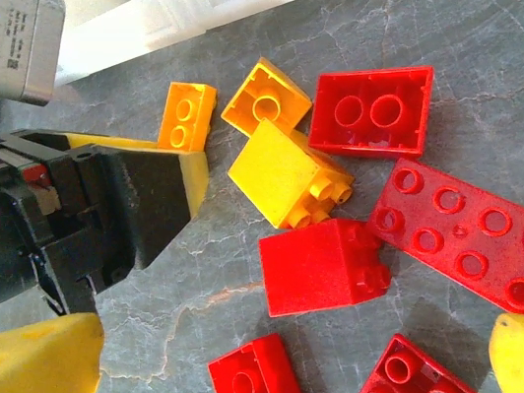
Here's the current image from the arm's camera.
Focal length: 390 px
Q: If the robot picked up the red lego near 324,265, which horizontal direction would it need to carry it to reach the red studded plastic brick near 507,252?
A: Right.
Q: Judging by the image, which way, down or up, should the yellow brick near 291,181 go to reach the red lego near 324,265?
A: Down.
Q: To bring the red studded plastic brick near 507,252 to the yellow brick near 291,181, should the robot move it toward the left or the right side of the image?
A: Left.
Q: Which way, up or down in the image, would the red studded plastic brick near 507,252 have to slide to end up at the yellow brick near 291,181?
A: Up.
